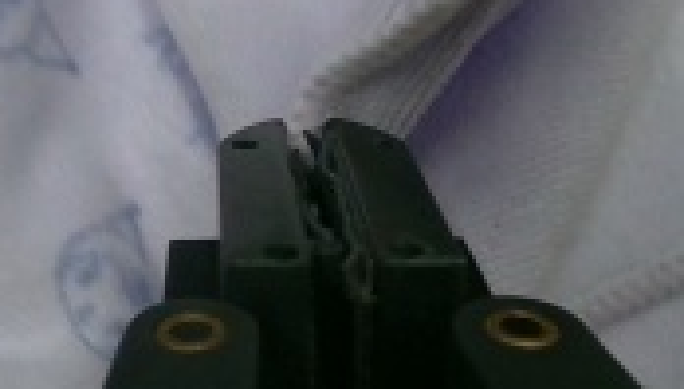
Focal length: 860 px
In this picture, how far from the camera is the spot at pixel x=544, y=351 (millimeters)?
Close to 72 mm.

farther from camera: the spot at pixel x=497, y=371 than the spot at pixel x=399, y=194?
Nope.

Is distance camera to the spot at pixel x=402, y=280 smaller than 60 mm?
Nope.

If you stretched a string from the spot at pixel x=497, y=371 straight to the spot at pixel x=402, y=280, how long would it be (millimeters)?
Roughly 12 mm.

